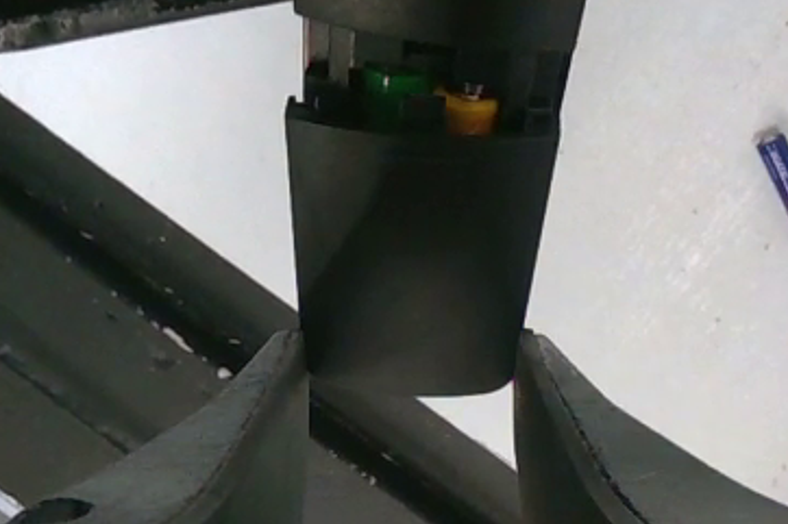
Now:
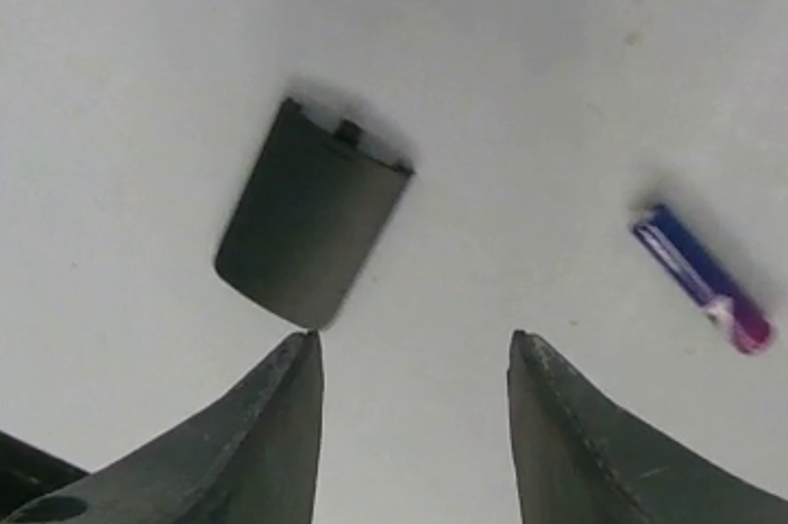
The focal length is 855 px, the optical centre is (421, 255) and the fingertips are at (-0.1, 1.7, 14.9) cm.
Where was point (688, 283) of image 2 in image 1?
[785, 191]
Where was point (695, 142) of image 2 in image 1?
out of view
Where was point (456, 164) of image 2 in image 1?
[649, 80]
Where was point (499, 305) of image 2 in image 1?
[648, 187]
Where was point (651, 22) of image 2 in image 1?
out of view
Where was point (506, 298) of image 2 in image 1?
[654, 183]
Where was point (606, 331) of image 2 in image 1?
[714, 223]
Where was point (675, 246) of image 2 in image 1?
[783, 163]
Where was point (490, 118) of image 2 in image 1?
[683, 54]
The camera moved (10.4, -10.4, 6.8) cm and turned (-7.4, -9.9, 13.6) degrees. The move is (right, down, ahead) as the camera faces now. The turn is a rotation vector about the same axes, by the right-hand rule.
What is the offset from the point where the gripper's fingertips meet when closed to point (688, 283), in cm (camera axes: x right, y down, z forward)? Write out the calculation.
Match in image 1: (785, 191)
Lens distortion: small
With the camera's turn undone = (785, 191) rotated by (7.4, 9.9, -13.6) degrees = (943, -47)
Parallax in y = -47 - 283 = -330 px
Pixels from centre = -47 - 255 = -302 px
Depth = (focal length · move down - pixels from centre · move ahead) / parallax = (855 · (-10.4) - (-302) · 6.8) / (-330) = (-8892 - (-2053.6)) / (-330) = -6838.4 / (-330) = 20.7 cm
Right of the camera = (x - centre x) · depth / focal length = (688 - 421) · 20.7 / 855 = 6.5 cm
Down from the camera = (y - centre y) · depth / focal length = (283 - 255) · 20.7 / 855 = 0.7 cm
From the fingertips = (right, down, depth) - fingertips = (6.5, 0.7, 20.7) - (-0.1, 1.7, 14.9) = (6.6, -1.0, 5.8) cm
Would the fingertips close on that exact spot? no
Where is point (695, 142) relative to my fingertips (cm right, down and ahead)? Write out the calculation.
Match in image 1: out of view, so can't triangulate
Estimated depth ≈ 19.7 cm
Right of the camera = (x - centre x) · depth / focal length = (695 - 421) · 19.7 / 855 = 6.3 cm
Down from the camera = (y - centre y) · depth / focal length = (142 - 255) · 19.7 / 855 = -2.6 cm
From the fingertips = (right, down, depth) - fingertips = (6.3, -2.6, 19.7) - (-0.1, 1.7, 14.9) = (6.4, -4.3, 4.8) cm
Would the fingertips close on that exact spot? no
